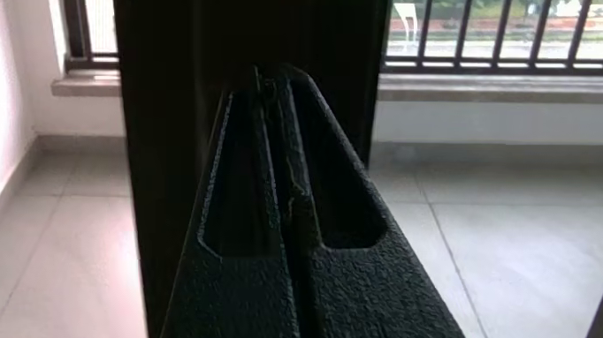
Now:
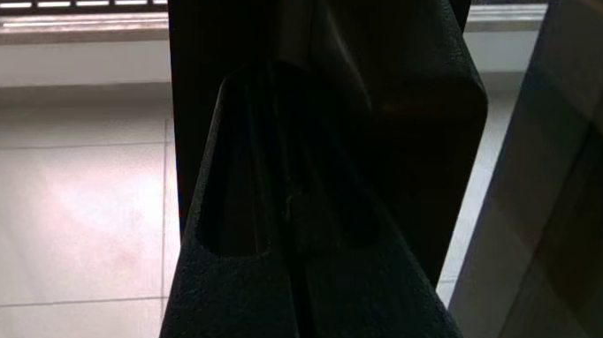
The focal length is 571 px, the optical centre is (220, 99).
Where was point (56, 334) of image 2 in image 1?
out of view
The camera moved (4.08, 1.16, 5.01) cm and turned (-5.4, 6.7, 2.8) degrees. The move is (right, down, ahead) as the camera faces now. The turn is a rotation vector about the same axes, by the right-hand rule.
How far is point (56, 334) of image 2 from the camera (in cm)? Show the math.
Match in image 1: out of view, so can't triangulate
Estimated depth ≈ 123.6 cm
